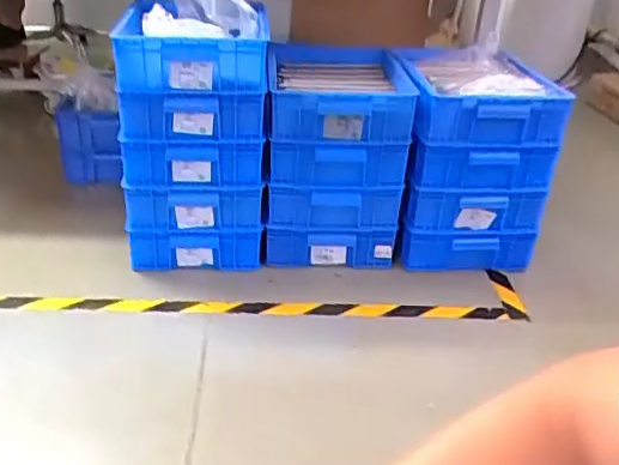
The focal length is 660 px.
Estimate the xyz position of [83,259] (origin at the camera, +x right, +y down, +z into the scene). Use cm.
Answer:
(-46.8, 5.6, 134.7)

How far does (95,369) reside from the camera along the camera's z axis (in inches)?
41.77

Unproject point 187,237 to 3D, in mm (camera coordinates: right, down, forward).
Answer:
(-255, 11, 1373)

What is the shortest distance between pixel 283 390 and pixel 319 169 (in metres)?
0.44

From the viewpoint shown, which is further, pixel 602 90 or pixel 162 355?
pixel 602 90

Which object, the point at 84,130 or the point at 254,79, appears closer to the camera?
the point at 254,79

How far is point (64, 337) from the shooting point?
1.12 m

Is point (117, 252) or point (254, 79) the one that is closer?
point (254, 79)

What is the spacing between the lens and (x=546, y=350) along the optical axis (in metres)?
1.30

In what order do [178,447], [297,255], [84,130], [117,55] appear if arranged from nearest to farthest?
1. [178,447]
2. [117,55]
3. [297,255]
4. [84,130]

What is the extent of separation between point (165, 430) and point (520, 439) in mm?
799

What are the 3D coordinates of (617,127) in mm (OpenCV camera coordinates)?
(1117, -381, 2490)

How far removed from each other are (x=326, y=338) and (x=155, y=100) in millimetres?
544

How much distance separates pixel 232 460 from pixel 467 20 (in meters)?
1.72

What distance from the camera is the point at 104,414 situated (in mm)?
1017

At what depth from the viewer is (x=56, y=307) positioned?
129.1 cm

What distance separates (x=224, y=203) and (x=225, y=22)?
13.85 inches

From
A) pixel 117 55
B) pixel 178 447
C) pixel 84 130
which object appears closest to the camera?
pixel 178 447

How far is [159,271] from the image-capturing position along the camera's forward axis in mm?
1392

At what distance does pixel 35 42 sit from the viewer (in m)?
2.16

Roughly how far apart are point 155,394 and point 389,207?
0.65m

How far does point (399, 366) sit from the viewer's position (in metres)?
1.23

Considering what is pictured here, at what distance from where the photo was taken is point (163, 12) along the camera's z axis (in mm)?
1198
